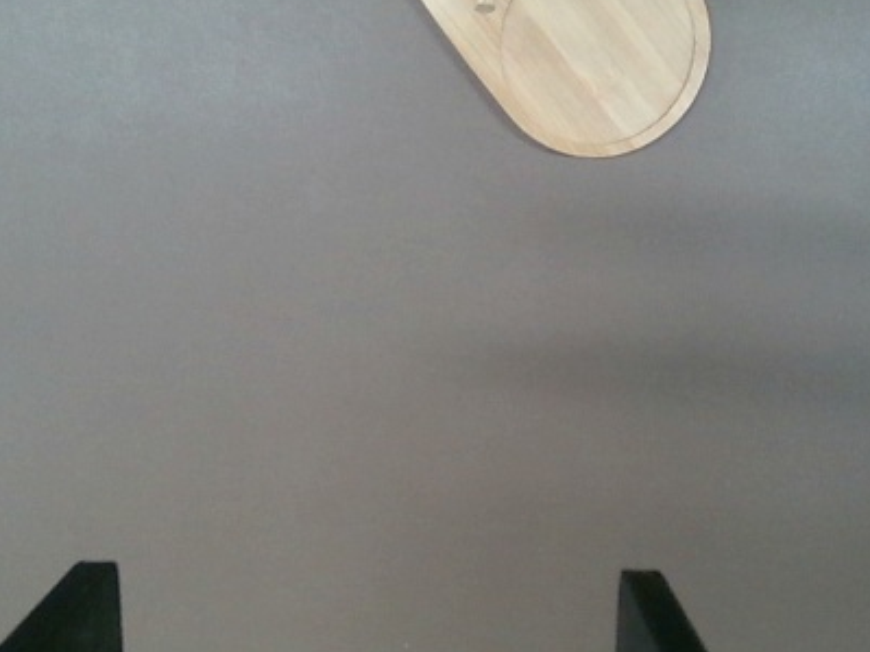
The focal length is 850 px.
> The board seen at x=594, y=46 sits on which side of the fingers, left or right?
Right
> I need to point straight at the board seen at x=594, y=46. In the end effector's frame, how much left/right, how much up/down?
0.114 metres to the right; 0.184 metres up
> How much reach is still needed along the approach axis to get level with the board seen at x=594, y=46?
0.371 metres
